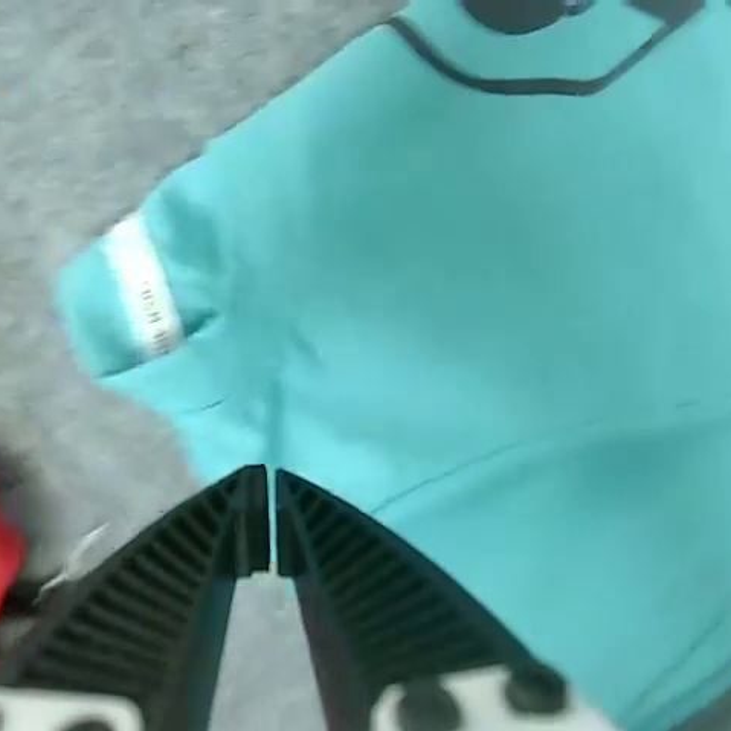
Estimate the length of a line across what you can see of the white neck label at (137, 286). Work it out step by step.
Actual span ≈ 1.4 cm
Opposite edges: (120, 292), (165, 277)
Span in the image = √((165 - 120)² + (292 - 277)²) = 47 px
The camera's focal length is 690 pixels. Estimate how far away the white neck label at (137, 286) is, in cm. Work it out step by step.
Depth = focal length · actual span / span in the image = 690 · 1.4 / 47 = 20.6 cm
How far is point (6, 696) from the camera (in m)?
0.074
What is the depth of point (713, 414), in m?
0.189
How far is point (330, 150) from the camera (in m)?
0.204
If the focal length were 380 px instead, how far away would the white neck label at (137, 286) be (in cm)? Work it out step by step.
Depth = focal length · actual span / span in the image = 380 · 1.4 / 47 = 11.3 cm
